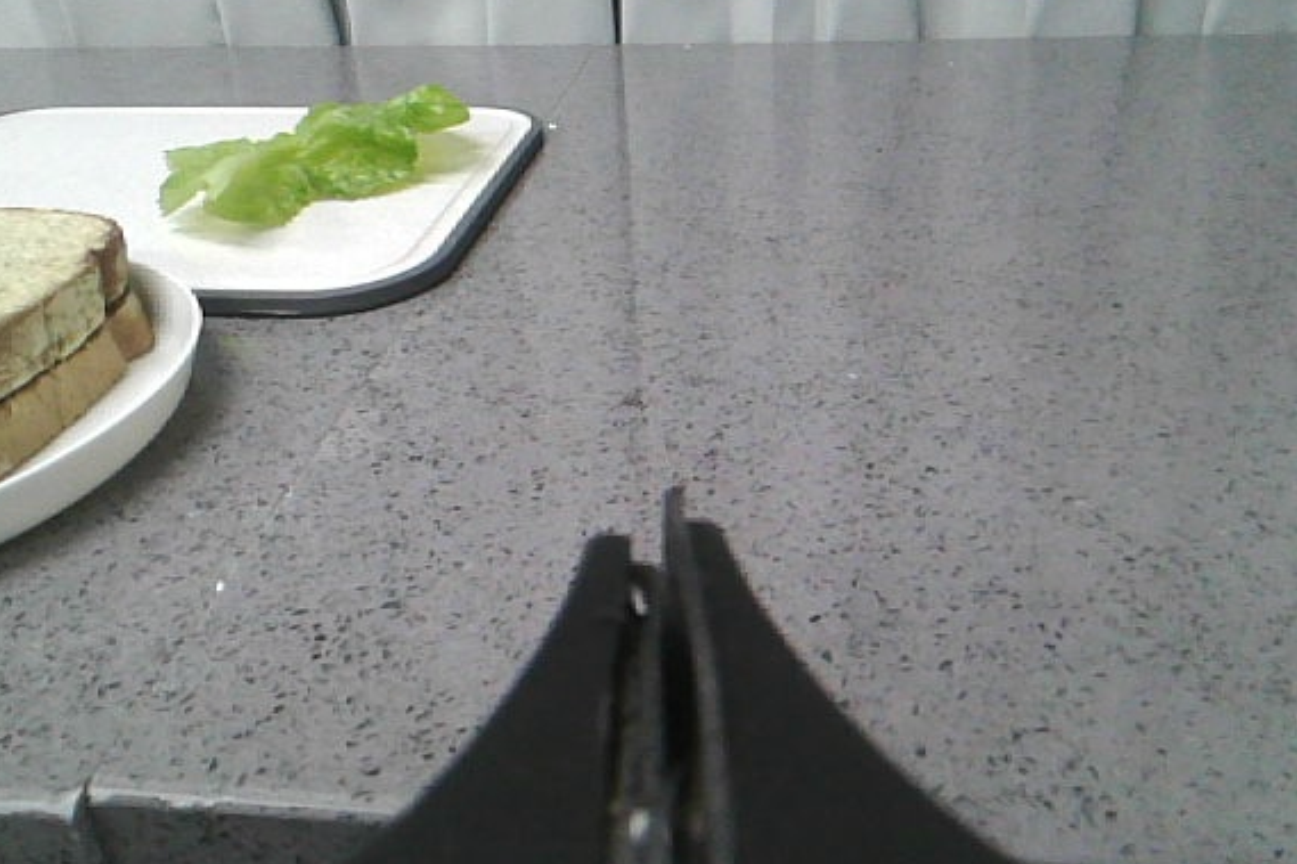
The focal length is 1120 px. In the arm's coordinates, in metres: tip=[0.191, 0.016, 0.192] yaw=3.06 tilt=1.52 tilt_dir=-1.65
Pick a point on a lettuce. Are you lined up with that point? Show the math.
Lettuce: at (313, 160)
Spot straight below the gripper: below the image
Error right in the image ≈ -0.149 m
Error up in the image ≈ 0.376 m
Image right, in the arm's axes = (cos(yaw), sin(yaw)) = (cos(3.06), sin(3.06)) = (-0.997, 0.082)
Image up, in the arm's axes = (-sin(yaw), cos(yaw)) = (-0.082, -0.997)
Move = error right × image right + error up × image up = -0.149 × (-0.997, 0.082) + 0.376 × (-0.082, -0.997) = (0.118, -0.387) m
New position = tip + move = (0.191, 0.016) + (0.118, -0.387) = (0.309, -0.371) m
Length of the move = √(0.118² + (-0.387)²) = 0.405 m
Lined up (within 0.02 m)? 0.405 ≥ 0.02, so no
